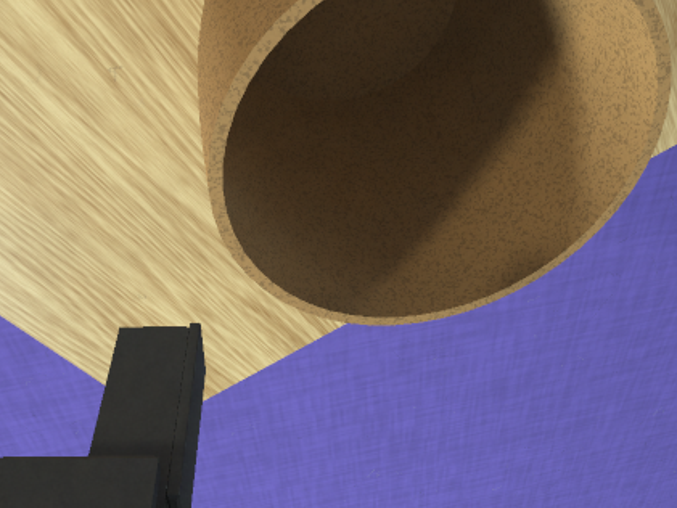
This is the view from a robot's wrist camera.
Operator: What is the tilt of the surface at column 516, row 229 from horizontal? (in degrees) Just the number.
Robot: 89
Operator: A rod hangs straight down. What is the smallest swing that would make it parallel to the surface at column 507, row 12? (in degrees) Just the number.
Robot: 11
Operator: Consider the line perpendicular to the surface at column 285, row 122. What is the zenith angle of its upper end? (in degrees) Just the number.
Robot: 77
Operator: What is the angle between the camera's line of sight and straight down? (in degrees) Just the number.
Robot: 45
